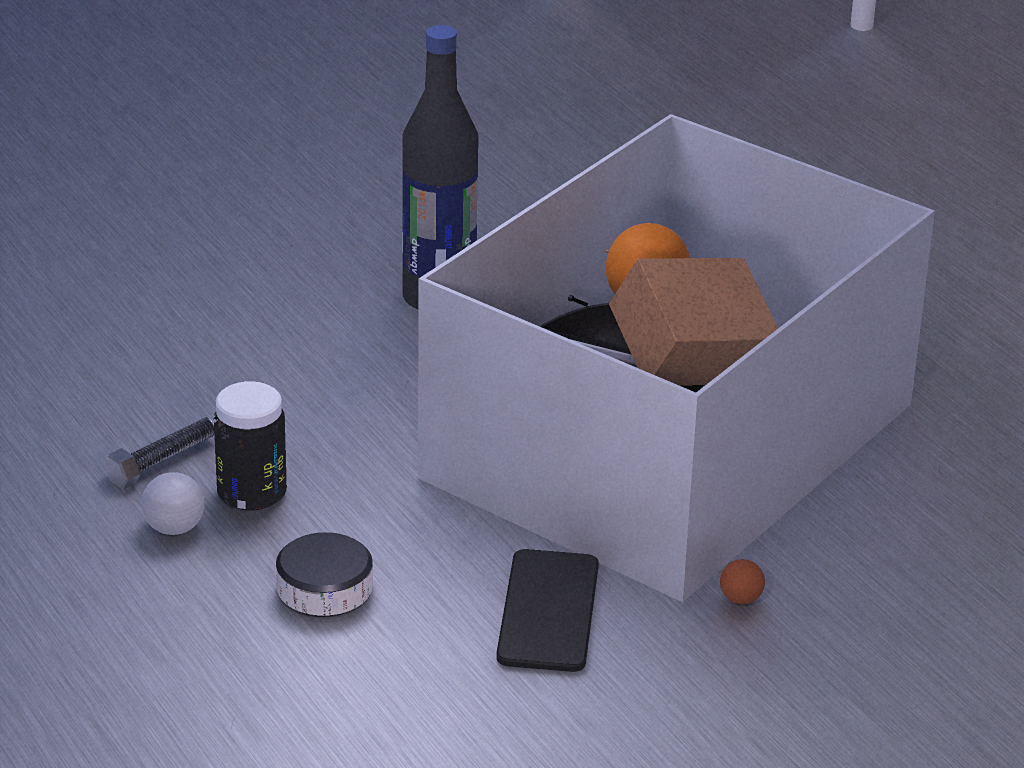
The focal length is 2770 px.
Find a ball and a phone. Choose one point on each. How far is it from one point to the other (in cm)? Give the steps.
Ball: at (742, 581), depth ~ 243.1 cm
Phone: at (548, 610), depth ~ 243.0 cm
Difference in the image plane ~ 17.2 cm
Depth difference = 243.1 - 243.0 = 0.1 cm
Total distance = sqrt(difference in the image plane**2 + depth difference**2) = sqrt(17.2**2 + 0.1**2) = 17.2 cm
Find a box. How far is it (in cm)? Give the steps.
Position in the image: (690, 316)
Edges: (627, 343), (754, 281)
Apparent span = sqrt((754 - 627)**2 + (343 - 281)**2) = 141 px
Physical span ~ 13.3 cm
Depth = focal length * physical span / apparent span = 2770 * 13.3 / 141 = 261.3 cm
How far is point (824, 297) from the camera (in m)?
2.47
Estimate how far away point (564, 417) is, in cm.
244.5
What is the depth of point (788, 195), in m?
2.70
